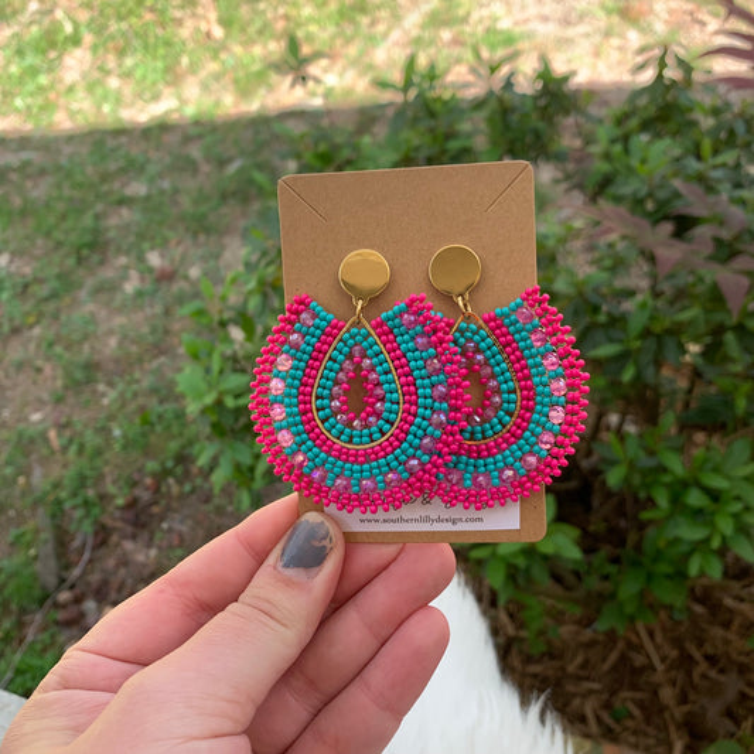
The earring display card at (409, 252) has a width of 6.0 cm.
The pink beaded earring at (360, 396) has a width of 5.1 cm.
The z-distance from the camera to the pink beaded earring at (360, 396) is 26.8 cm.
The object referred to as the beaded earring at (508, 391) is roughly 6.1 cm long.
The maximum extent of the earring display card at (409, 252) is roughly 9.1 cm.
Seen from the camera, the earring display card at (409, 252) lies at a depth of 26.5 cm.
